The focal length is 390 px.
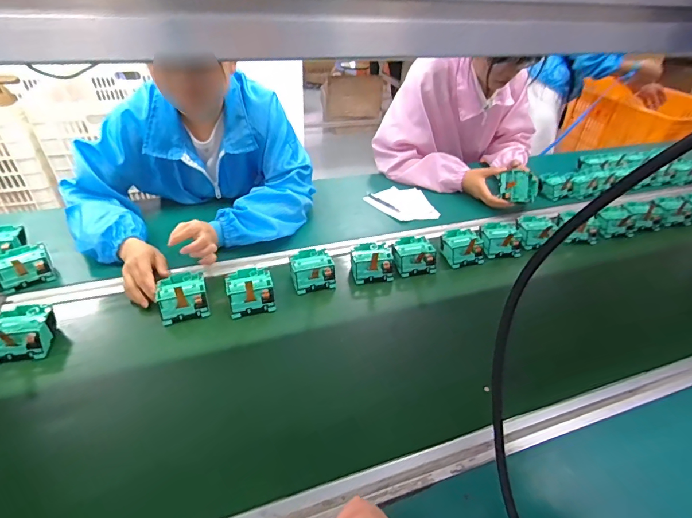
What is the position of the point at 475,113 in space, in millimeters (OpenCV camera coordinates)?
(341, -383, 1010)

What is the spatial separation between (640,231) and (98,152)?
115.1cm

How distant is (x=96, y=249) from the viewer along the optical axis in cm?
67.8

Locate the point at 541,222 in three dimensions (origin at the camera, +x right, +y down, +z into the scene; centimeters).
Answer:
(41.0, -7.6, 80.6)

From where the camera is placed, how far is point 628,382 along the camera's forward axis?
561 millimetres

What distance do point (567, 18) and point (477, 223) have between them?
2.136 ft

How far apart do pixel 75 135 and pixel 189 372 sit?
1.161 meters

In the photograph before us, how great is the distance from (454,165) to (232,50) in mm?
866

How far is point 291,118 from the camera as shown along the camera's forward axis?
1.492 meters

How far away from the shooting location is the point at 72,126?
4.244 ft

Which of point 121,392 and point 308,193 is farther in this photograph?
point 308,193

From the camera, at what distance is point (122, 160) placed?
0.769 m

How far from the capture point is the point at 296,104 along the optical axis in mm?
1478

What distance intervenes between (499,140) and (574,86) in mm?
577

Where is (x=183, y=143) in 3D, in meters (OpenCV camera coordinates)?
(-0.334, -0.237, 0.790)

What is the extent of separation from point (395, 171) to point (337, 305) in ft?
1.582

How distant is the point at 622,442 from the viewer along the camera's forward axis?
20.45 inches

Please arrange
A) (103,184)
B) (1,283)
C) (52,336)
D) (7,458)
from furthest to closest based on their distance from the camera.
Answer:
1. (103,184)
2. (1,283)
3. (52,336)
4. (7,458)

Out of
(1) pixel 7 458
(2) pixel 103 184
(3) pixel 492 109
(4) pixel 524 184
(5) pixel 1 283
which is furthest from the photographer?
(3) pixel 492 109

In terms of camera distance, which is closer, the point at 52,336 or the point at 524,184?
the point at 52,336

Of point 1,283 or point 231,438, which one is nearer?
point 231,438

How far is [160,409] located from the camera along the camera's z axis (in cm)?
56.0

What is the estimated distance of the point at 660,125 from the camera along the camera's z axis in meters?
1.363
